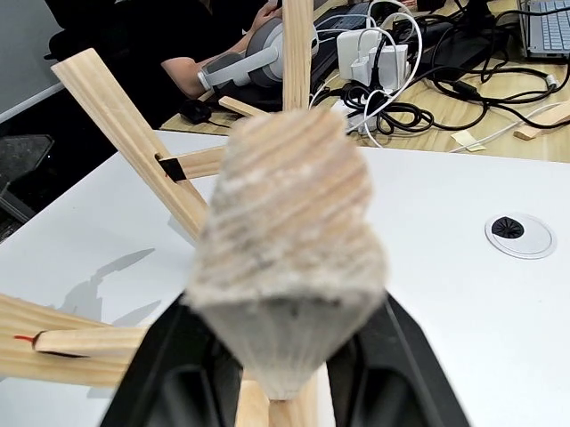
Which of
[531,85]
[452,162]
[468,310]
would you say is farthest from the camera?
[531,85]

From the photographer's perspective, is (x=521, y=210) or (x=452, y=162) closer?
(x=521, y=210)

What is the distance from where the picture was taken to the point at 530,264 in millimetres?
246

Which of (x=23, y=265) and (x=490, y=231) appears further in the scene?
(x=23, y=265)

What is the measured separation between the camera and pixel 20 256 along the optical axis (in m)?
0.44

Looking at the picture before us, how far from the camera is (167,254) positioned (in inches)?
14.23

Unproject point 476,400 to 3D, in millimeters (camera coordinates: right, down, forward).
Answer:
(138, 123, 193)

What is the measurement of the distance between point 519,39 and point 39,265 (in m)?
0.95

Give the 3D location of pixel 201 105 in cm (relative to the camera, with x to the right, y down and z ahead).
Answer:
(-19.6, -29.4, 64.3)

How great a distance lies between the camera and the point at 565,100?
1.275 feet

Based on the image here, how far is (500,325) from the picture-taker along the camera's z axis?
0.22m

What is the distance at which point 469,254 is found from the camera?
0.27m

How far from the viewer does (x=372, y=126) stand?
44.2 cm

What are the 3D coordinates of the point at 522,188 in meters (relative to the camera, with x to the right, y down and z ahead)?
(0.266, -0.046, 0.301)

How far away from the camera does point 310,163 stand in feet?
0.20

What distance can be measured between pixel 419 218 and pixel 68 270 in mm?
476

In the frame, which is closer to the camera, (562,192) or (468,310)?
(468,310)

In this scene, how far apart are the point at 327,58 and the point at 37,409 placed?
30.96 inches

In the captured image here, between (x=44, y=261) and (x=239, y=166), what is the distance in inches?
20.12

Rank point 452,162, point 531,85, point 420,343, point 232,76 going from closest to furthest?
point 420,343 < point 452,162 < point 531,85 < point 232,76

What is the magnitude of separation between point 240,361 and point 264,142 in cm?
5.6

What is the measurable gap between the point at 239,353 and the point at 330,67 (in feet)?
2.37

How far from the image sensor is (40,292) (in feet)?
1.22
